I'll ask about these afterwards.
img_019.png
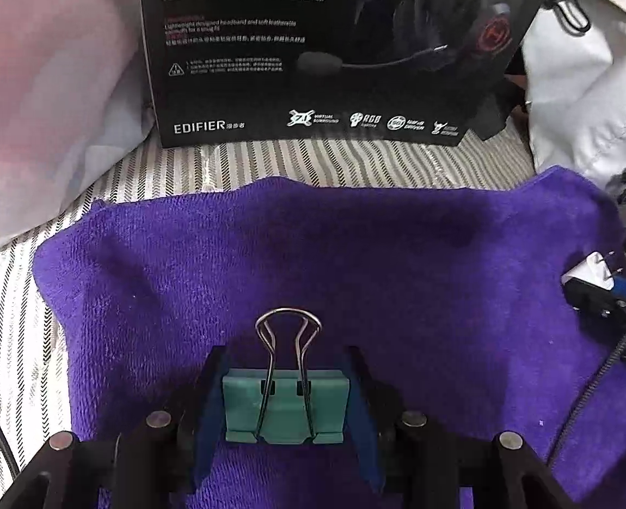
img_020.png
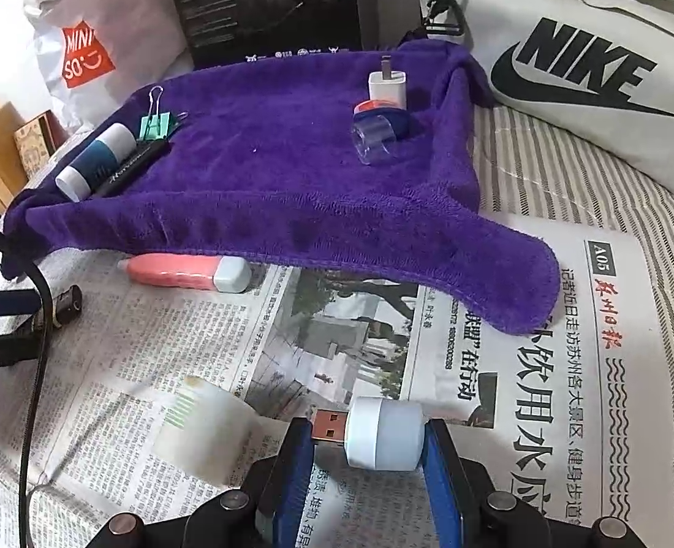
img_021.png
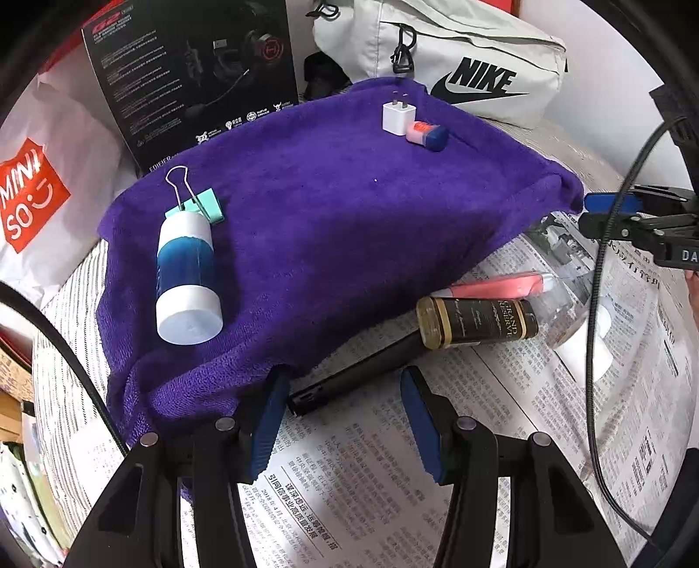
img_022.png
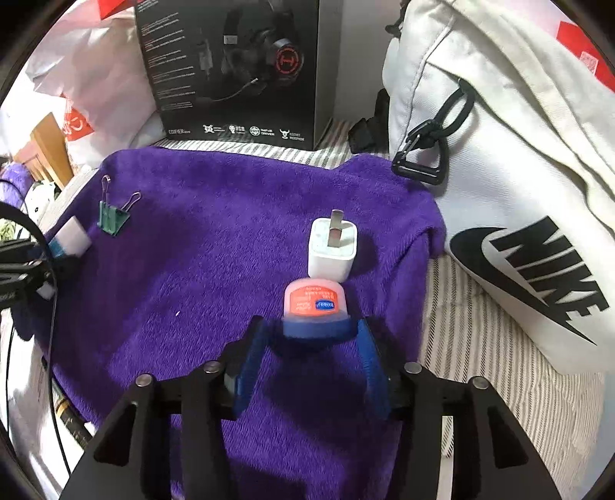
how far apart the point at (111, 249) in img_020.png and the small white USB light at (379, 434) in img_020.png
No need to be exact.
About 216 millimetres
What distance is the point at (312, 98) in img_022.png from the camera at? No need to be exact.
About 175 millimetres
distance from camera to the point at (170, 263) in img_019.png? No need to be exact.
About 118 millimetres
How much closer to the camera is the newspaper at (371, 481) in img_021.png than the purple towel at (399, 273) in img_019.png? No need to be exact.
52 millimetres
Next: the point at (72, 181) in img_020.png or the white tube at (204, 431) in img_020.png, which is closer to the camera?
The white tube at (204, 431) in img_020.png
